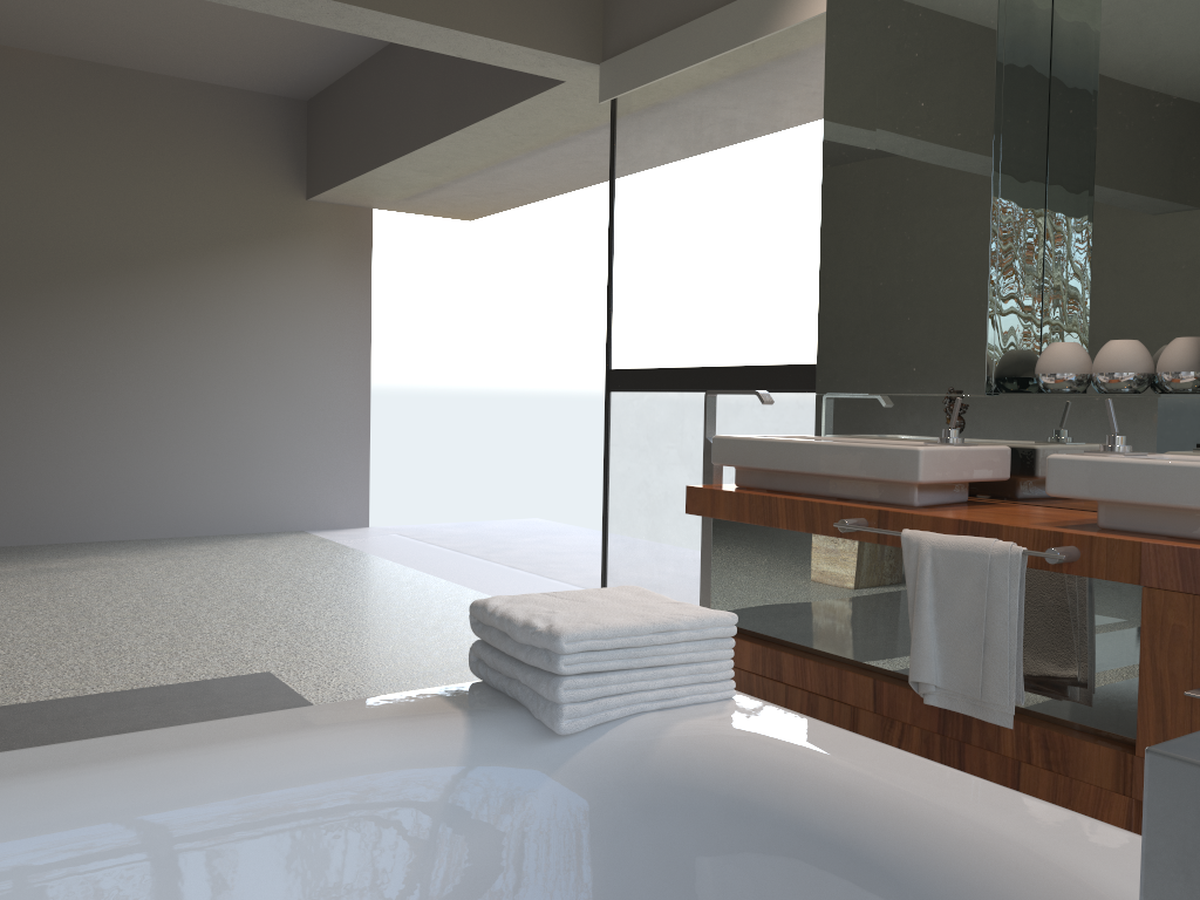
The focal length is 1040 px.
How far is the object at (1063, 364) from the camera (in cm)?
264.5
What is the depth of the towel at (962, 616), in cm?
215.8
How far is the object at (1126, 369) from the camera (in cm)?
251.8
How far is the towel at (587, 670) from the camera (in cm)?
160.1
